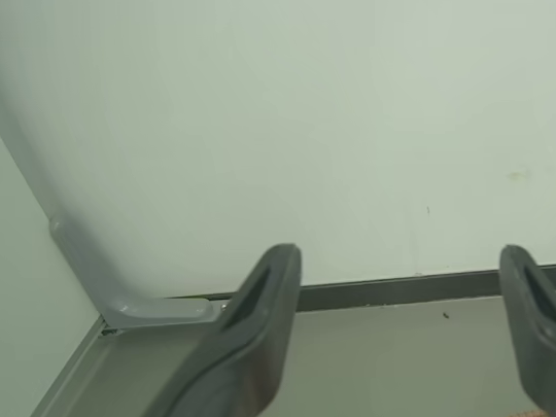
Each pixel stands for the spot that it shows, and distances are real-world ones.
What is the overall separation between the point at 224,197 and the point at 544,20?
0.459 meters

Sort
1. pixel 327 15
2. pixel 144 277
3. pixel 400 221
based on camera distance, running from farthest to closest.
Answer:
pixel 144 277, pixel 400 221, pixel 327 15

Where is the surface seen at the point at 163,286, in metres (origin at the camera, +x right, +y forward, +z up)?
(-0.174, 0.831, -0.124)

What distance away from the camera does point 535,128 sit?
0.569 meters

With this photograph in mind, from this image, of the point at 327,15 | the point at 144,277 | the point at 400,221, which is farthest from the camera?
the point at 144,277

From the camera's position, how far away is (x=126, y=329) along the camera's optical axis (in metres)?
0.866

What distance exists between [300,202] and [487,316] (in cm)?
32.1

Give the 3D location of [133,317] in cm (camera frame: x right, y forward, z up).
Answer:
(-20.7, 78.5, -16.2)

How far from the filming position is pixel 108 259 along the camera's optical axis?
2.685ft

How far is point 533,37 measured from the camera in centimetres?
51.9

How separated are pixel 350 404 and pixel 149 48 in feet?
1.628

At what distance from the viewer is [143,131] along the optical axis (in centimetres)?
68.7

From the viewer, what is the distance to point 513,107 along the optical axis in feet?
1.852

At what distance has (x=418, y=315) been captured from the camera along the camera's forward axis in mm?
723

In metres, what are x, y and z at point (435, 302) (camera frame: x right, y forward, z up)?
(0.242, 0.734, -0.145)

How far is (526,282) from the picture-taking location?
9.2 cm

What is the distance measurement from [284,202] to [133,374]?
348 millimetres

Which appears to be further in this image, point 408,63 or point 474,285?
point 474,285

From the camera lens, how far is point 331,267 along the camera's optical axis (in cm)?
74.9

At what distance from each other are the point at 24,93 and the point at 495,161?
59.5cm

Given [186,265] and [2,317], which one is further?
[186,265]

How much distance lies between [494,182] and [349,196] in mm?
197
